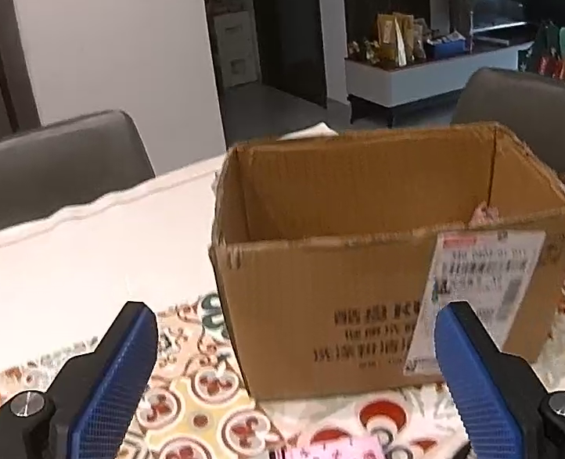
Distance of the table at pixel (27, 272) from the lens? Roughly is fine. Write numbers in words. Answer: Fifty-three centimetres
The open cardboard box at pixel (379, 270) is how far from the camera? Roughly is fine. Write numbers in words. Answer: Twenty-eight centimetres
I'm wondering how far the open cardboard box at pixel (379, 270) is from the table at pixel (27, 272). Roughly is fine. Write numbers in words. Answer: Forty-five centimetres
The point at (538, 225) is how far from the camera? Roughly is fine. Write numbers in words. Answer: Twenty-six centimetres
Estimate the distance from the camera to the point at (282, 368). Roughly is fine. Write numbers in words. Answer: Thirty-three centimetres
Could you tell me how far apart the point at (282, 368) and the point at (538, 225) really are? Roughly is fine. Write numbers in words. Answer: Nineteen centimetres
The point at (422, 185) or the point at (177, 424): which one is farther away from the camera? Answer: The point at (422, 185)
